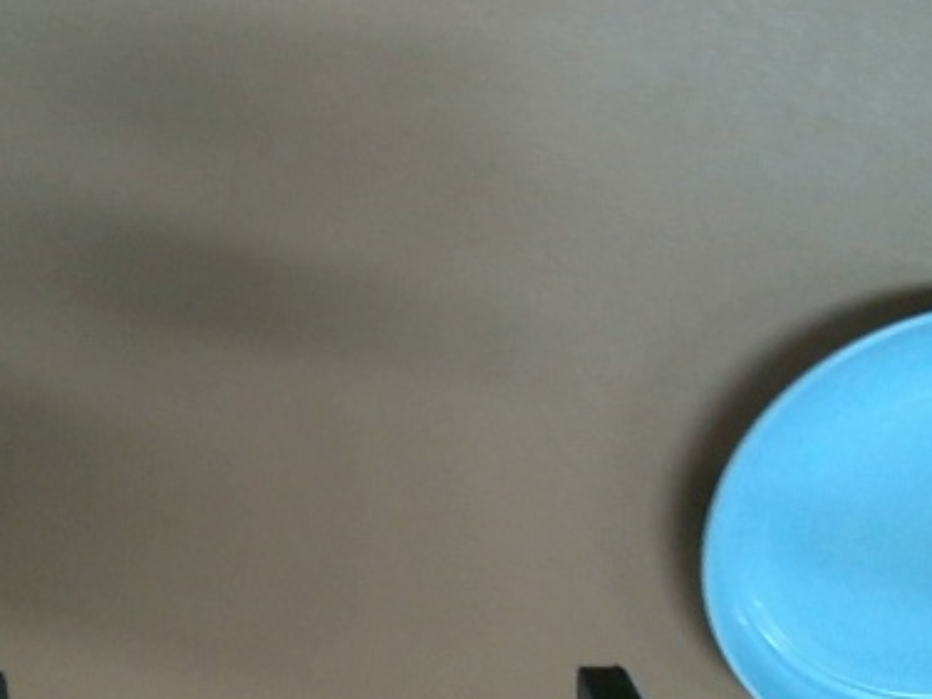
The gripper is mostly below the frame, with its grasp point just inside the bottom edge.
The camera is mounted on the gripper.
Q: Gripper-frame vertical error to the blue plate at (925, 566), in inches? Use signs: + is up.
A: -2.2
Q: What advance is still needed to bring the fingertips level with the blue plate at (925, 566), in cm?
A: 20.2
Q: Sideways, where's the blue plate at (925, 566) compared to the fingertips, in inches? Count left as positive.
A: -9.2
